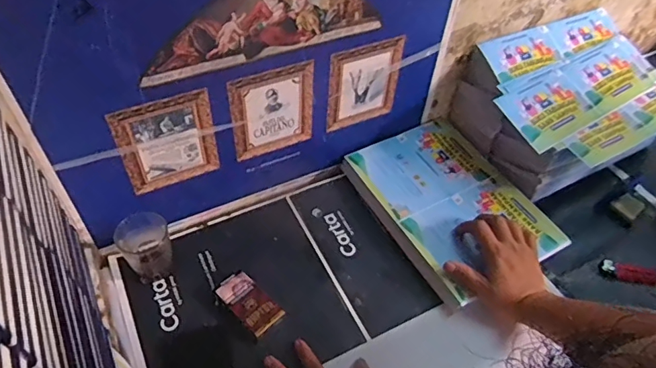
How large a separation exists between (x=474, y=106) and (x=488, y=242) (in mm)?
257

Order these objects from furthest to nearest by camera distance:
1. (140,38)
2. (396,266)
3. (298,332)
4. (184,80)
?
1. (396,266)
2. (298,332)
3. (184,80)
4. (140,38)

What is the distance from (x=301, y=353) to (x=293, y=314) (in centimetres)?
5.5

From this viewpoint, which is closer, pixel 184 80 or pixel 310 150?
pixel 184 80

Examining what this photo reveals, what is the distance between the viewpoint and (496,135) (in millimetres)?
794

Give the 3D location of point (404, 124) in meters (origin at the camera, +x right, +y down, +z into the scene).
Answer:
(0.133, -0.102, 0.838)

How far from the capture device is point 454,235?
2.358 feet

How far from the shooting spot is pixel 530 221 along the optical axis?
0.731 m

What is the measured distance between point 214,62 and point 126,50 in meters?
0.099

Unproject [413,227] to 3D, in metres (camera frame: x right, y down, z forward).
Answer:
(0.128, 0.066, 0.727)

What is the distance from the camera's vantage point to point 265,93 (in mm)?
655

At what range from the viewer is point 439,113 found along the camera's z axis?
2.793ft

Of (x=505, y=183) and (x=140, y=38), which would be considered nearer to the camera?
(x=140, y=38)

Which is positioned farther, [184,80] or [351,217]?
[351,217]

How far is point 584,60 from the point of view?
79.5cm

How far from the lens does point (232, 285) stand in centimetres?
66.7

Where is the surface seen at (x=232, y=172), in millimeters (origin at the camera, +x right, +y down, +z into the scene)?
(-144, -17, 732)

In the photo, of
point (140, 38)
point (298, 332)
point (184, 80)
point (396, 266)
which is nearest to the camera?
point (140, 38)

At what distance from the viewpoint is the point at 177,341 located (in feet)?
2.063

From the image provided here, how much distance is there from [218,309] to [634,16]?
91.4 cm

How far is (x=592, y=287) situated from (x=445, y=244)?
0.714ft

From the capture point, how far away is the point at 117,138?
58.9 cm

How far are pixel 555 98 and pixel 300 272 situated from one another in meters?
0.467
